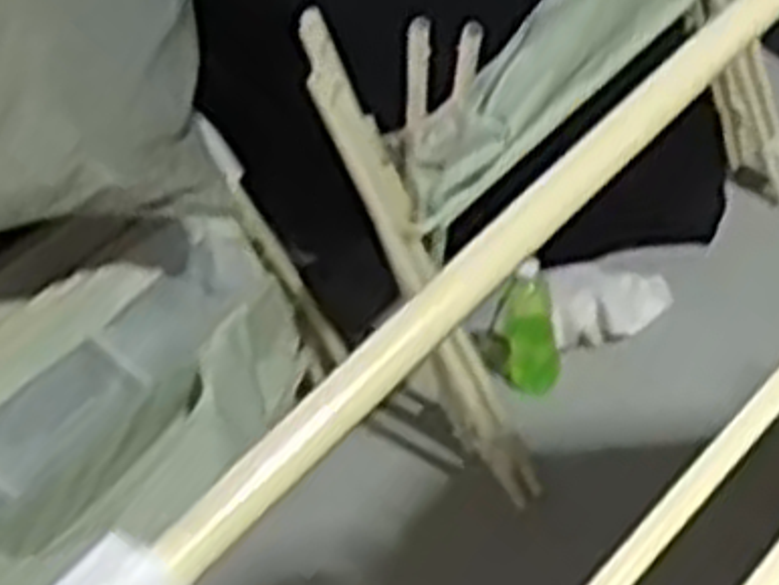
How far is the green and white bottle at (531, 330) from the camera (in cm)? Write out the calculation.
Opposite edges: (521, 267), (537, 398)
Real span ≈ 17.7 cm
Span in the image = √((537 - 521)² + (398 - 267)²) = 132 px
Focal length ≈ 1450 px
Depth = focal length × real span / span in the image = 1450 × 17.7 / 132 = 194.4 cm
